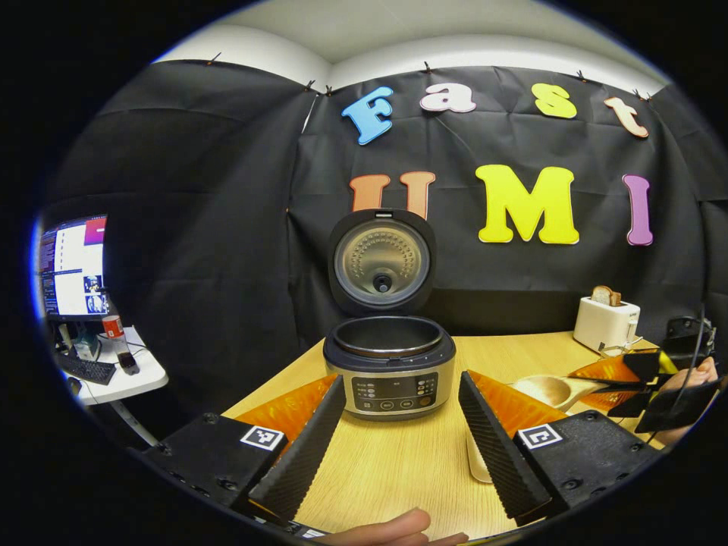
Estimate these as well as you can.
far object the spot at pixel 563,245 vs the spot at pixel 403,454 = the spot at pixel 563,245
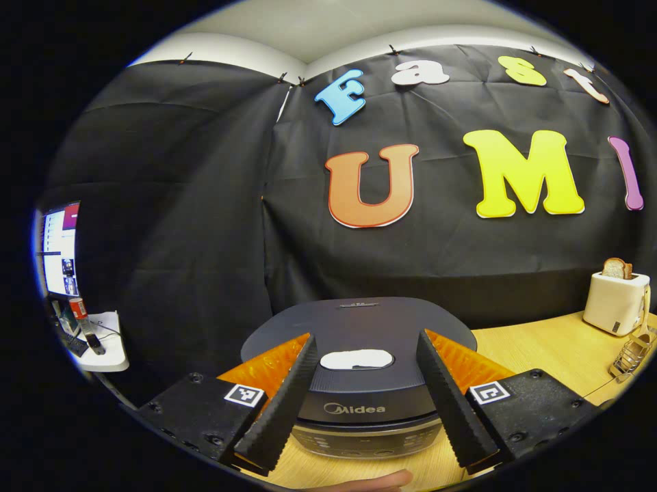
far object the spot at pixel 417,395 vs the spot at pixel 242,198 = the spot at pixel 242,198
